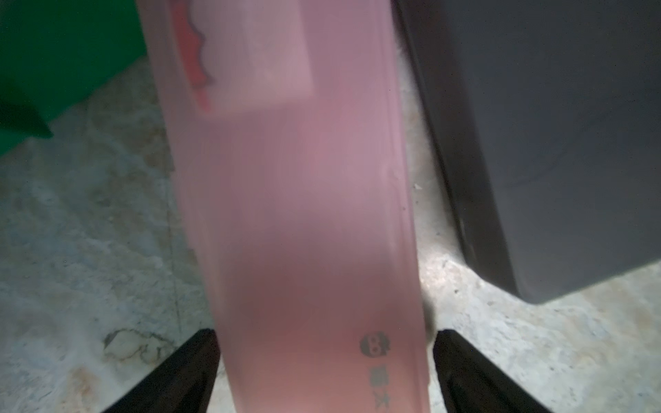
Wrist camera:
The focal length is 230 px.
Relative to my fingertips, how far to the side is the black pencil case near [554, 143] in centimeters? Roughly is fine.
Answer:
7 cm to the right
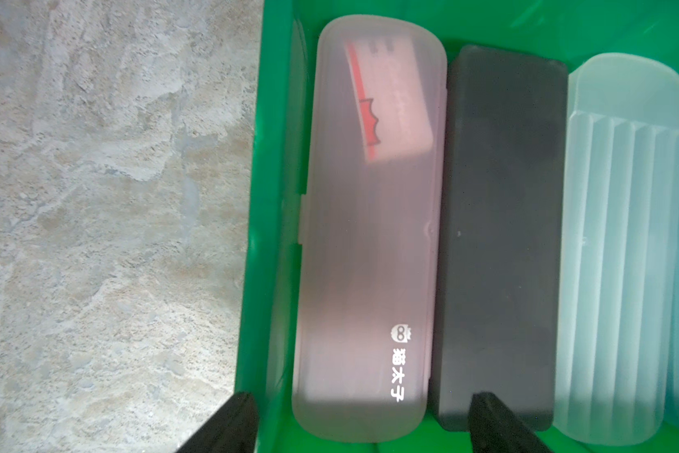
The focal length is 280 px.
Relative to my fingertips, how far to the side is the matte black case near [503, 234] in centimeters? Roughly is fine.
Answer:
8 cm to the right
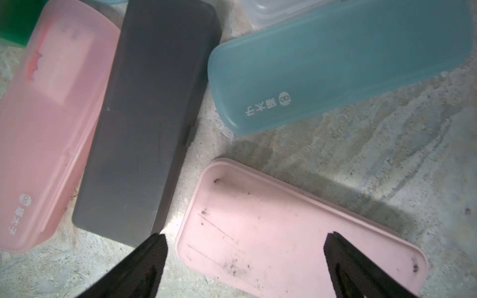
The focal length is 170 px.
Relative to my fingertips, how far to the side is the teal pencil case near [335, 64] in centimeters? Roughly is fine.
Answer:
8 cm to the right
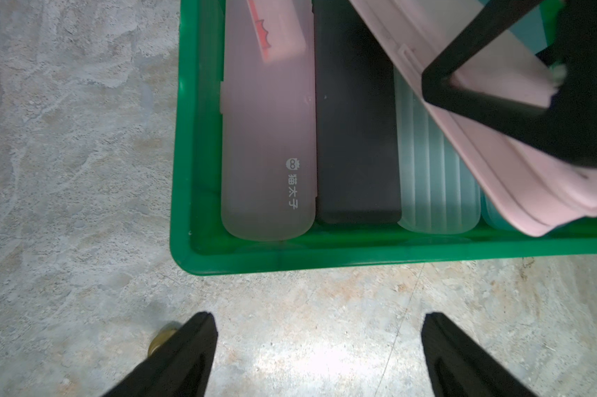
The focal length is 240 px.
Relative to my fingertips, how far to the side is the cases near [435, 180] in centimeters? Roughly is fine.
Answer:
10 cm to the right
